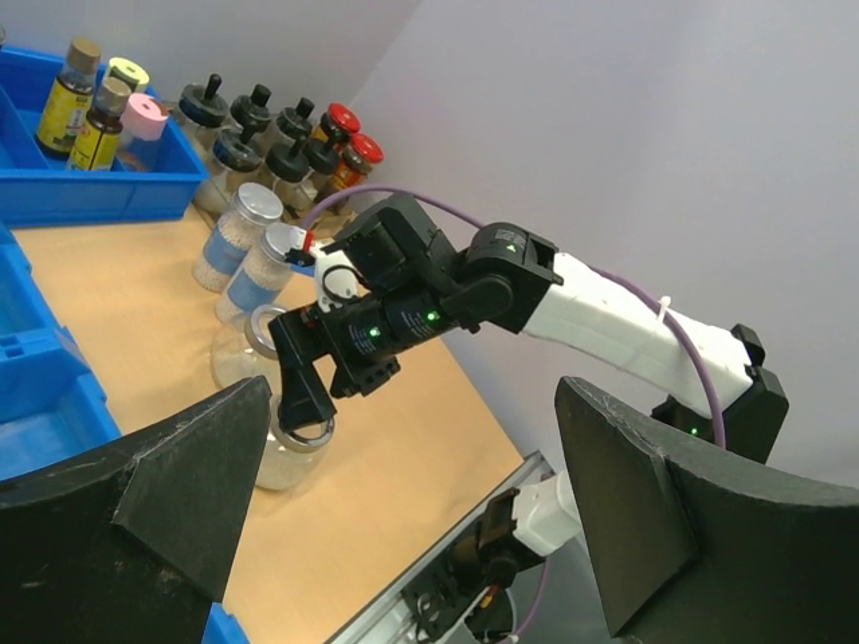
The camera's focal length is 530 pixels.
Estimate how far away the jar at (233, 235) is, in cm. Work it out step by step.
True size ~ 4.9 cm
Edge pixels: (217, 223), (249, 248)
Size in pixels = sqrt((249 - 217)**2 + (248 - 223)**2) = 41 px
Distance = focal length * true size / size in pixels = 530 * 4.9 / 41 = 63.3 cm
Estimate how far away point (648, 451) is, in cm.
9.1
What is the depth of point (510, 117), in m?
0.821
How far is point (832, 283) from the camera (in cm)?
62.8
